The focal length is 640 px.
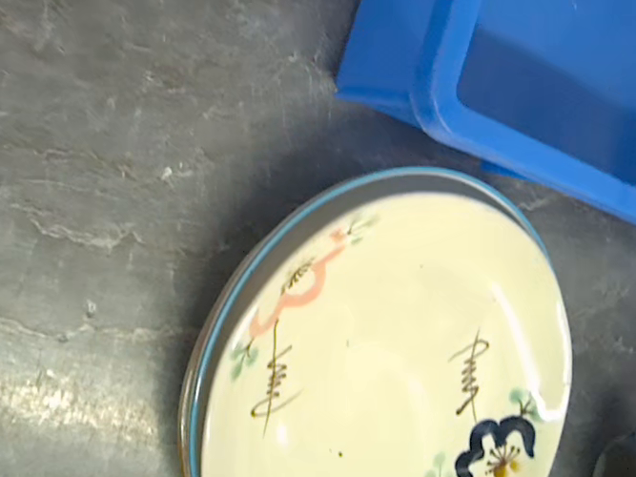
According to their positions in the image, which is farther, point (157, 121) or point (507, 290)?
point (507, 290)

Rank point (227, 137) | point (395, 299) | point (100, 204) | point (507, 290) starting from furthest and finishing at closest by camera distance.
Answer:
point (507, 290) > point (395, 299) > point (227, 137) > point (100, 204)

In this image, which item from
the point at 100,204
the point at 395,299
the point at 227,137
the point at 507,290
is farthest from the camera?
the point at 507,290

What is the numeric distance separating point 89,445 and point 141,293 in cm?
6.6

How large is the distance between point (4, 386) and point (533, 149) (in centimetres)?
23.4

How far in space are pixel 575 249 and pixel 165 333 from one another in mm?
259

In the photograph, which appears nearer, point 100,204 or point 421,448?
point 100,204

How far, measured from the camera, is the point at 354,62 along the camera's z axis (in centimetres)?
30.3

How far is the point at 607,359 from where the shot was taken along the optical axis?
1.493ft

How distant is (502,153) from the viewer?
0.248 m

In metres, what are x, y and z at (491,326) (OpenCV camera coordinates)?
(0.088, 0.039, 0.355)

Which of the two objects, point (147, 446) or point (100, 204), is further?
point (147, 446)

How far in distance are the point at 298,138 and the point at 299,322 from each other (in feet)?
0.268

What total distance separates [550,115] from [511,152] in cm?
14.8

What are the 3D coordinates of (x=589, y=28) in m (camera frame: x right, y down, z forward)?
(0.160, -0.118, 0.382)

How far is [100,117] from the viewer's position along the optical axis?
0.878 feet

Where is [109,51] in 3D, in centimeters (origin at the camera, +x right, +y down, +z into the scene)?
(-9.0, -7.5, 26.3)

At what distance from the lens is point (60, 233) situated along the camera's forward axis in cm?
27.1

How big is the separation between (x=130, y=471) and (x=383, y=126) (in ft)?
0.648

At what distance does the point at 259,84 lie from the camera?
30.0 centimetres

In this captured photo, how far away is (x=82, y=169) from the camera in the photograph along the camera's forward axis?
10.59 inches

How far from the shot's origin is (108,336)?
292mm

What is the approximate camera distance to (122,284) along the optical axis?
29.0 cm
